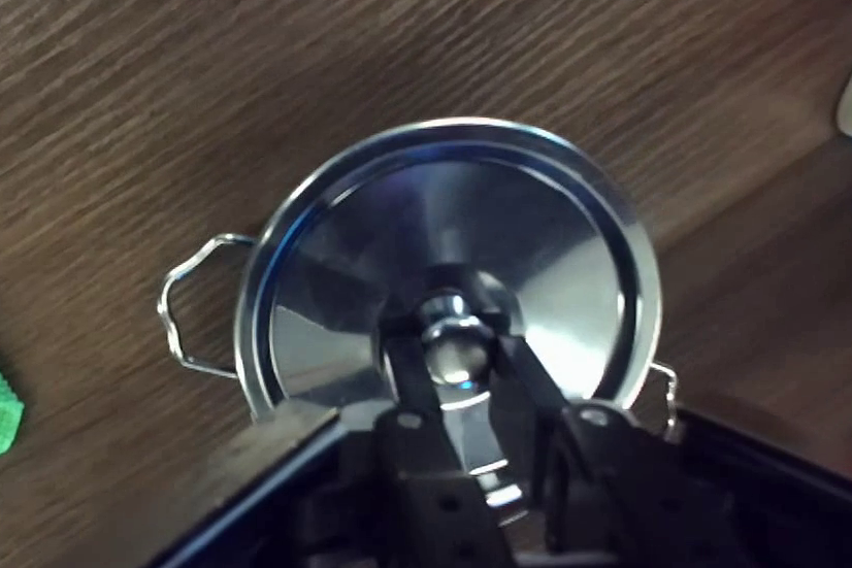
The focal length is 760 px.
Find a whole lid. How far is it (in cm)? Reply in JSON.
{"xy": [469, 196], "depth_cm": 16.8}
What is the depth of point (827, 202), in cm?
21.9
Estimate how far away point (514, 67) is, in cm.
19.1
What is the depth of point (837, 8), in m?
0.198
